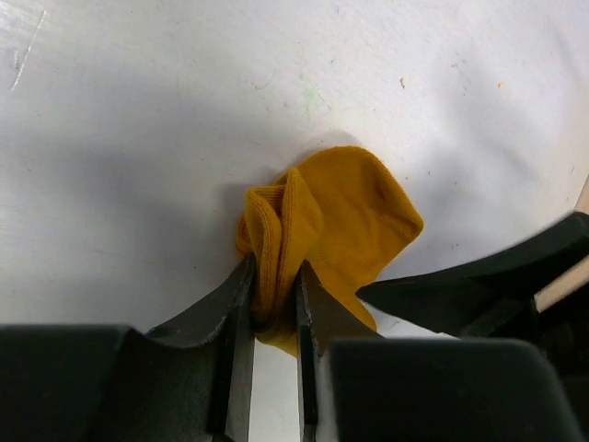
Determine the distance from the surface at 101,225 to the surface at 278,52.
0.096 m
Depth to the surface at 278,52, please.
0.146 m
Depth of the surface at 241,224 from the viewer?
0.157 m
How far away does the surface at 101,225 sit from the point where this was shot?
0.126 m
Check whether the distance from the camera to the surface at 515,249 is below 0.3 m.
yes
How far is the surface at 241,224 away from the surface at 515,249?
0.138 m
I'd like to know which is nearer the camera: the surface at 141,111 or the surface at 528,188.
the surface at 141,111
